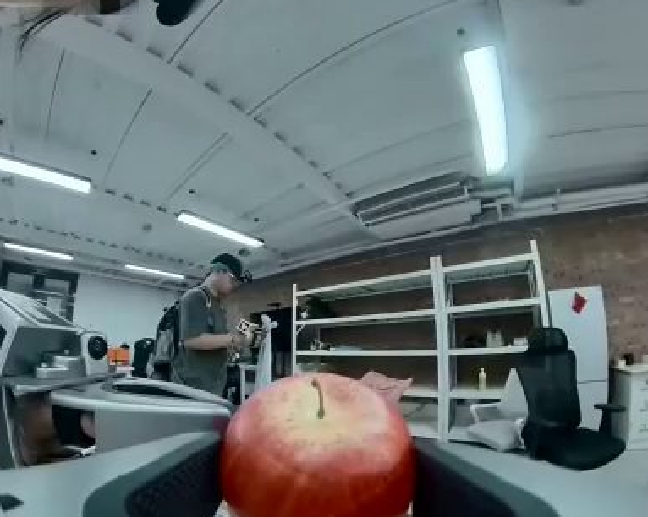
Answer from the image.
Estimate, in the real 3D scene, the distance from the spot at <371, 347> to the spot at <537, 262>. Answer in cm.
approximately 193.2 cm
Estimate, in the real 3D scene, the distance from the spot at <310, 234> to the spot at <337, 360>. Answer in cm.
approximately 169.2 cm
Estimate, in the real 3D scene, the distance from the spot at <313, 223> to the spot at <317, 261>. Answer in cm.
approximately 74.4 cm
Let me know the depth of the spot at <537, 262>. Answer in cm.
approximately 177.7 cm
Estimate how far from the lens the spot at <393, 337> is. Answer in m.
approximately 2.763 m
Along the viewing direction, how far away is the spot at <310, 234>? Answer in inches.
approximately 136.3 in
